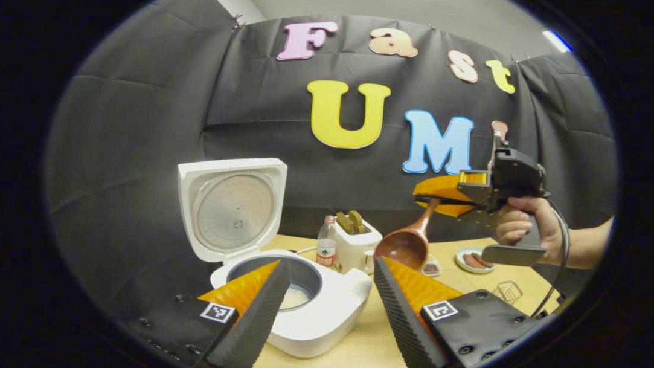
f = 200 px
Range to the spot at [314, 191]? Report lengths in metres. Tell me briefly.

0.848 m from the camera.

I want to know how far the spot at [266, 46] is from the camera. Report lengths in metres. Tell me briefly.

Estimated at 0.698 m.

Does the spot at [337, 319] appear deeper in the image than the spot at [409, 170]? (yes/no)

no

Camera-to-spot at [405, 175] range? Report lengths in metres. Answer in a sentence.

I'd say 0.805 m.

From where this photo was taken, how far away is the spot at [215, 60]? Report lengths in metres. Tell me briefly.

Somewhere near 0.657 m.

Estimate the true distance between the spot at [215, 60] and the spot at [266, 46]. Report lengths in metres. Tell me briefly.

Approximately 0.274 m.

